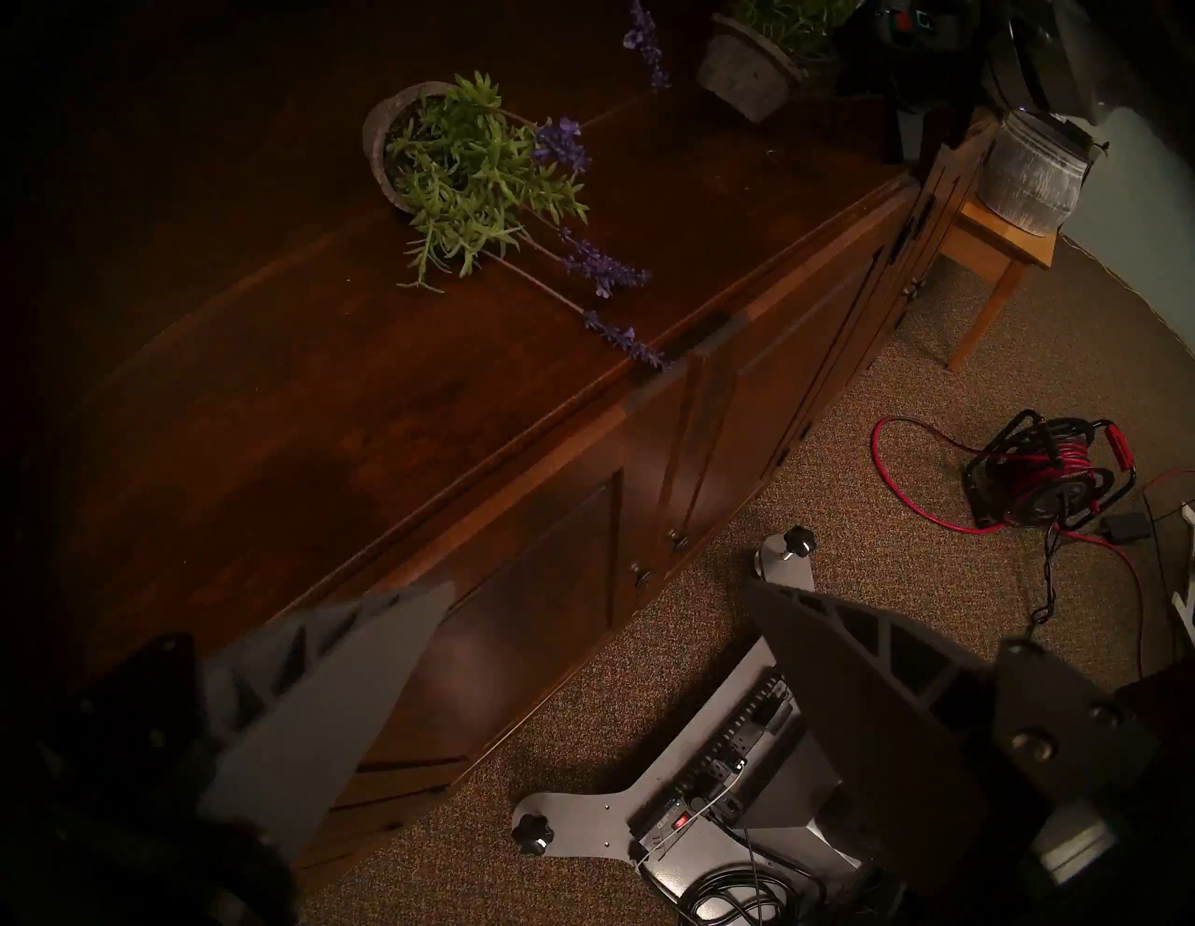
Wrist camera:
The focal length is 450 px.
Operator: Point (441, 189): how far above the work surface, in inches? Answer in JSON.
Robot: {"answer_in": 2.1}
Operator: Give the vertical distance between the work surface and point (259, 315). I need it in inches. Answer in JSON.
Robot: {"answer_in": 0.0}
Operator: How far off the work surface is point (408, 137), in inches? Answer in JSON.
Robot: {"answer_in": 2.8}
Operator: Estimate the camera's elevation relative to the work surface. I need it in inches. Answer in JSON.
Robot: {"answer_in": 7.5}
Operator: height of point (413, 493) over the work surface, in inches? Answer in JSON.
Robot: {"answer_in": 0.0}
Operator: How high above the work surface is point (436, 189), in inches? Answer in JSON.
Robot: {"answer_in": 2.2}
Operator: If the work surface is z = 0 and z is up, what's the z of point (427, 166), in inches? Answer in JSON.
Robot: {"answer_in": 2.5}
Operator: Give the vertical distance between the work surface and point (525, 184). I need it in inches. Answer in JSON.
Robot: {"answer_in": 2.3}
